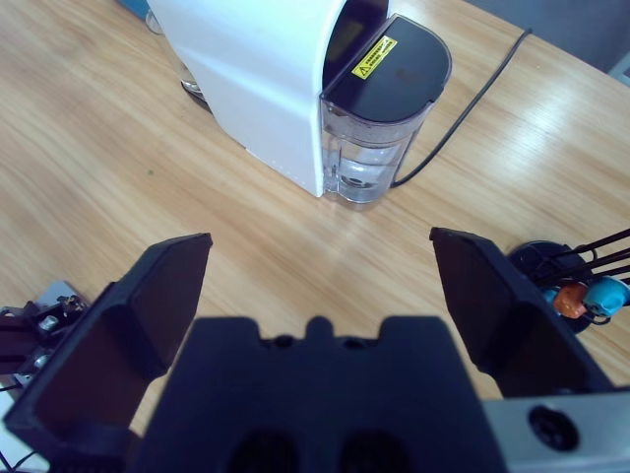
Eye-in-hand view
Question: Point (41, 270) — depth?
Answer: The camera sees point (41, 270) at a depth of 35.8 cm.

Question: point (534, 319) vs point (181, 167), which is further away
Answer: Between point (534, 319) and point (181, 167), the object deeper in the scene is point (181, 167).

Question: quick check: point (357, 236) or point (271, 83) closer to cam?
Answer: Of point (357, 236) and point (271, 83), nearest the camera position is point (271, 83).

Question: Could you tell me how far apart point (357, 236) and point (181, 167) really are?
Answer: As the crow flies, point (357, 236) to point (181, 167) is 25.4 cm.

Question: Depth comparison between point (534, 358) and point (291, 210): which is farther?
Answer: Comparing point (291, 210) and point (534, 358), the more distant object is point (291, 210).

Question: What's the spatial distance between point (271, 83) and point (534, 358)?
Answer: Measured in 3D, the distance from point (271, 83) to point (534, 358) is 24.9 cm.

